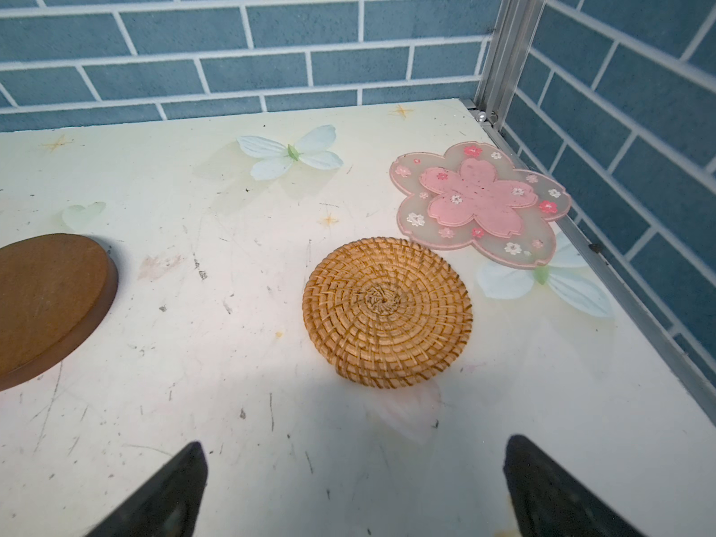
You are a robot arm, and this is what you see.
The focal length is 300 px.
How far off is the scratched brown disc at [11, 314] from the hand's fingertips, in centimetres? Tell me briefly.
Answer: The scratched brown disc at [11, 314] sits 23.0 cm from the gripper's fingertips.
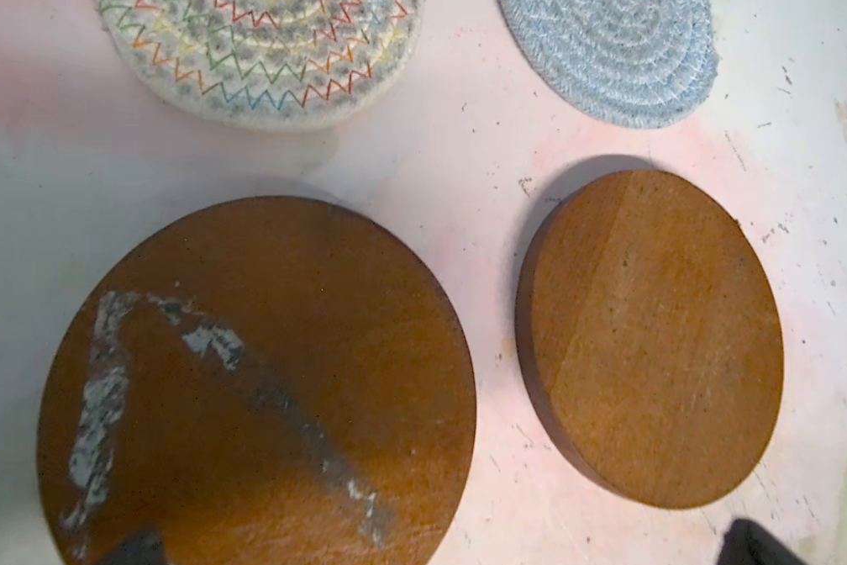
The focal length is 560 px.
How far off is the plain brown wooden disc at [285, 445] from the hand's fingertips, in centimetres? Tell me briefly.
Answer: The plain brown wooden disc at [285, 445] sits 6.6 cm from the gripper's fingertips.
